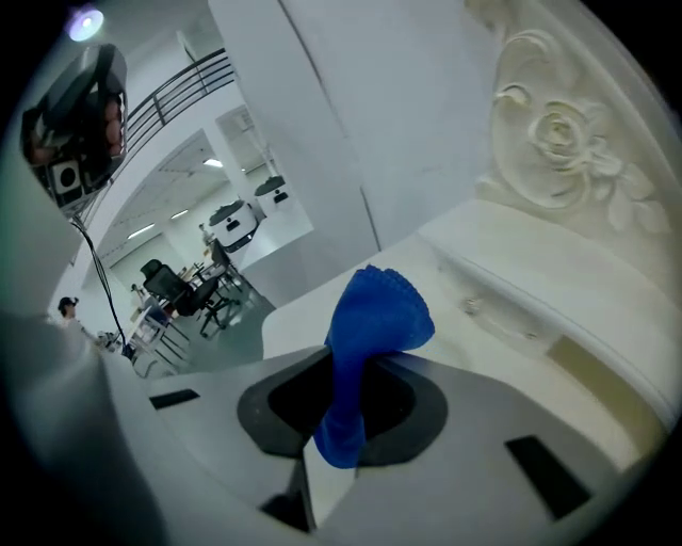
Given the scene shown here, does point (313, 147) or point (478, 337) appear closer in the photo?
point (478, 337)

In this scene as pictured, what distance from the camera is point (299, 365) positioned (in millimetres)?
72

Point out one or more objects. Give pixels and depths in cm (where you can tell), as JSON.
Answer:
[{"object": "cloth", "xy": [370, 317], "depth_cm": 9.6}, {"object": "tabletop", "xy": [501, 268]}]

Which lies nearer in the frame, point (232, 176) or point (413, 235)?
point (413, 235)

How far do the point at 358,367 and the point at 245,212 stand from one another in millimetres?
2094

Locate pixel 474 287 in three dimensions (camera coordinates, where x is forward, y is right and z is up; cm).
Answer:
(13.8, 13.3, -1.8)

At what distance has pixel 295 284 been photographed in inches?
27.96

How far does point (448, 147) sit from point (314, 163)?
0.447 metres

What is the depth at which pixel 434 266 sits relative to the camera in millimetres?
252

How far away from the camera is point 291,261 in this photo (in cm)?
65.5

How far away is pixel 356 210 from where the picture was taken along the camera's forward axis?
0.652m

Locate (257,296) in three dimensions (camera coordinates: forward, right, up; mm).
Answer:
(1897, -1108, -347)

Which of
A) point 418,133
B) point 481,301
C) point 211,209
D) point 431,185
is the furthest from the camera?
point 211,209

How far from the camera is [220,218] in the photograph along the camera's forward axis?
1526 millimetres

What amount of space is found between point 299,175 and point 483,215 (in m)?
0.556

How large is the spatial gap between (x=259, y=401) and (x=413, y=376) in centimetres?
6.6

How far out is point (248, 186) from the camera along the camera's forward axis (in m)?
1.981

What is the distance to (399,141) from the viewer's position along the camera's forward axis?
0.306 metres
